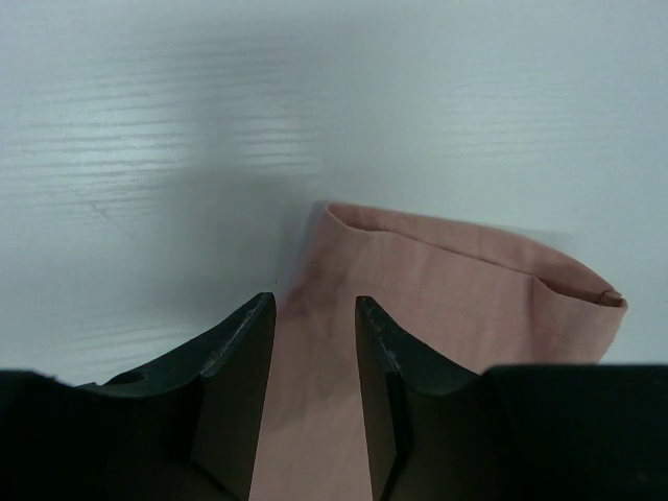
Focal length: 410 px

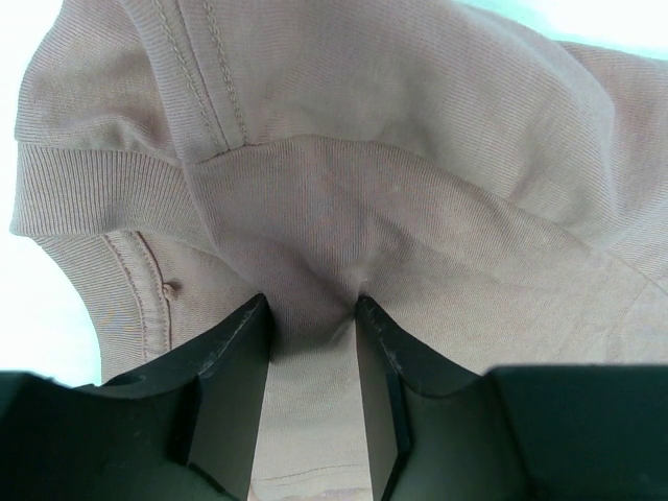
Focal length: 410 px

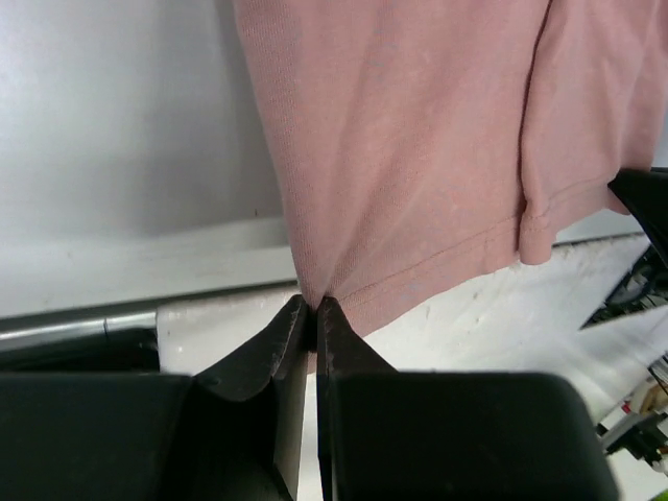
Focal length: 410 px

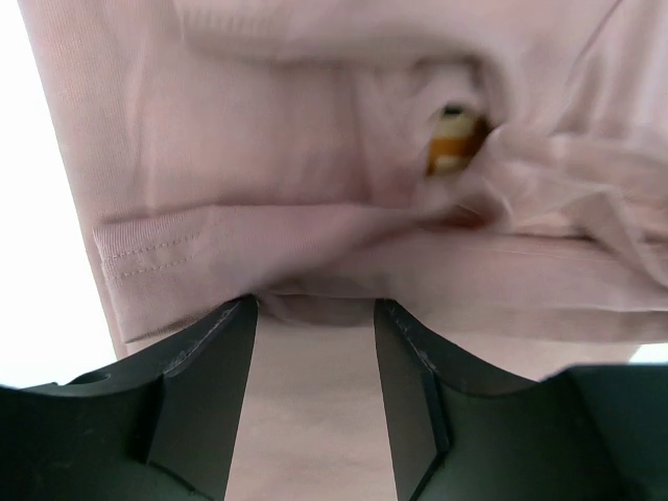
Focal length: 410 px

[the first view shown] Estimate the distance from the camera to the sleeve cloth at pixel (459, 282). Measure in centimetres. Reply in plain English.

I'd say 17.3 cm.

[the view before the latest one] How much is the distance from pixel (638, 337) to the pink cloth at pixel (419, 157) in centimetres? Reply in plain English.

Around 54.3 cm.

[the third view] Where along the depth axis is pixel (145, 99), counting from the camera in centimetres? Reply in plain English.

Roughly 12.8 cm from the viewpoint.

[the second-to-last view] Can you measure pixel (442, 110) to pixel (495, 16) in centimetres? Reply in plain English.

I'd say 3.8 cm.

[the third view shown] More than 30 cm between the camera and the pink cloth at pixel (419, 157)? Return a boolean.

False

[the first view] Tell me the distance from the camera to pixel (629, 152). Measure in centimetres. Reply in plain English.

About 18.9 cm.

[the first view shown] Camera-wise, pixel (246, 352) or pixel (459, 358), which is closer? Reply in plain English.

Going with pixel (246, 352).

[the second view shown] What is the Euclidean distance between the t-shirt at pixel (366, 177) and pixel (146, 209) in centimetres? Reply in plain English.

The distance is about 7.0 cm.

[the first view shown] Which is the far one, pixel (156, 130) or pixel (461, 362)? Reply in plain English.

It would be pixel (461, 362).

